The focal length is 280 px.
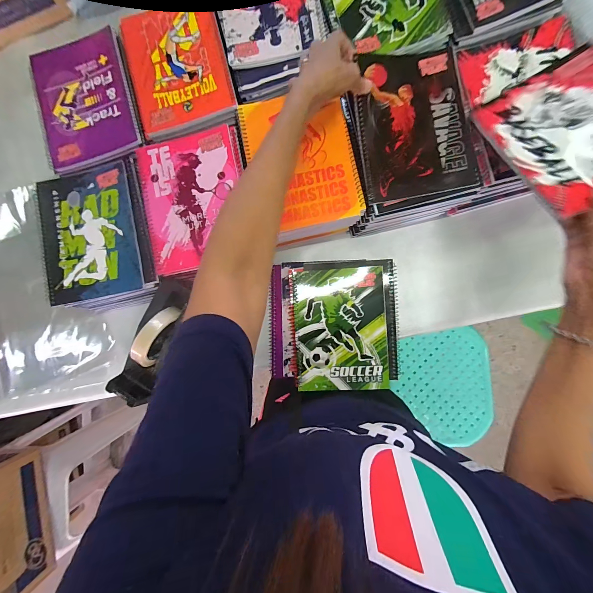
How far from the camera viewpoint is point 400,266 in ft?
1.584

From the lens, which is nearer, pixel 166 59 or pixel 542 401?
pixel 542 401

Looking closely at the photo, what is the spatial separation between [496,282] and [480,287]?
0.089 ft

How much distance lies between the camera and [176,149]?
0.424 metres

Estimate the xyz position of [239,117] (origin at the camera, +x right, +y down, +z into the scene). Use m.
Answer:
(-0.084, -0.264, 0.417)

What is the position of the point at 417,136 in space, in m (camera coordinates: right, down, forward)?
(0.167, -0.221, 0.392)

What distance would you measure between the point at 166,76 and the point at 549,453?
27.15 inches

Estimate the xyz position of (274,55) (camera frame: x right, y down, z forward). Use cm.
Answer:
(-3.3, -35.8, 42.1)

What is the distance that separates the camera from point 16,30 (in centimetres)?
52.1

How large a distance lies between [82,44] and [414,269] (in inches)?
24.75

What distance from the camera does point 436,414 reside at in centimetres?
69.8

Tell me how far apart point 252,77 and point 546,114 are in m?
0.397

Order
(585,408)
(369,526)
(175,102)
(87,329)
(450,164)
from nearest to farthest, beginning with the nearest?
(369,526) < (585,408) < (450,164) < (175,102) < (87,329)

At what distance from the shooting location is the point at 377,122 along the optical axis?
390mm

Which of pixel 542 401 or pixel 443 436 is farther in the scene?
pixel 443 436

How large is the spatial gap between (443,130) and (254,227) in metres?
0.319

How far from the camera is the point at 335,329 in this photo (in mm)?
465

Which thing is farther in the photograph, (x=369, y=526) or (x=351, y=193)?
(x=351, y=193)

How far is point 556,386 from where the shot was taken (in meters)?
0.302

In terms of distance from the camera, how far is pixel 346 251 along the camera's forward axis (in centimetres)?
50.1

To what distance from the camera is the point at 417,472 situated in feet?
0.846

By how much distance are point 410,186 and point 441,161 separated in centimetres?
5.3

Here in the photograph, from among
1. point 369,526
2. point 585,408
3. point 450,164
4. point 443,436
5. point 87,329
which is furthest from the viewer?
point 443,436
